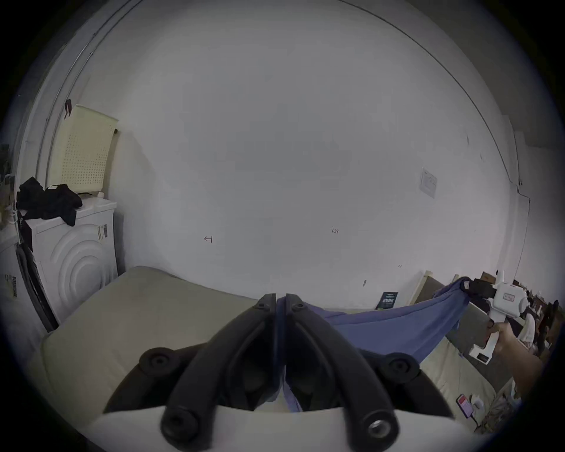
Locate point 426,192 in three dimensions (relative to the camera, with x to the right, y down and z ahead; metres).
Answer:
(1.016, -0.240, 0.882)

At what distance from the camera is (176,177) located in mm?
726

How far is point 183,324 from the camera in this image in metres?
0.508

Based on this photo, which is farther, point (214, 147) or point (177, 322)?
point (214, 147)

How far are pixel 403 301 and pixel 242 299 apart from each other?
1254mm

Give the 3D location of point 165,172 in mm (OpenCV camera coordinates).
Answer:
(-623, -287, 713)

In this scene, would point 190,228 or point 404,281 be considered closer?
point 190,228

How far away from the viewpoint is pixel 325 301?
94.7 cm

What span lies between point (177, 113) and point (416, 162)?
149.1cm

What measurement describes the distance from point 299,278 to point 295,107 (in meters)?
0.916

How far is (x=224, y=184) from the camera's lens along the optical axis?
2.500 ft

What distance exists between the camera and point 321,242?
0.867 metres

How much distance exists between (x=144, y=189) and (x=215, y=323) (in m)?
0.797

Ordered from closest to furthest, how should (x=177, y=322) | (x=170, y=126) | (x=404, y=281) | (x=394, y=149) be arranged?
(x=177, y=322)
(x=170, y=126)
(x=394, y=149)
(x=404, y=281)

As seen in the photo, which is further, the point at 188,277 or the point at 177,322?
the point at 188,277

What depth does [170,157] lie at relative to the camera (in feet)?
2.295

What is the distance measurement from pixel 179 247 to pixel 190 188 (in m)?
0.323

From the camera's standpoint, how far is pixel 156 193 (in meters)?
0.729

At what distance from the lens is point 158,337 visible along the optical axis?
39.4 centimetres

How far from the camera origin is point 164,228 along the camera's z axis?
76.9 cm

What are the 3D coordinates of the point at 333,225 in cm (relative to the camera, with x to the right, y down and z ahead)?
(26.8, -0.6, 85.6)

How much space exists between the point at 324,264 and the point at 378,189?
533 mm

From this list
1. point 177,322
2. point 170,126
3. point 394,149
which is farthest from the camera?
point 394,149
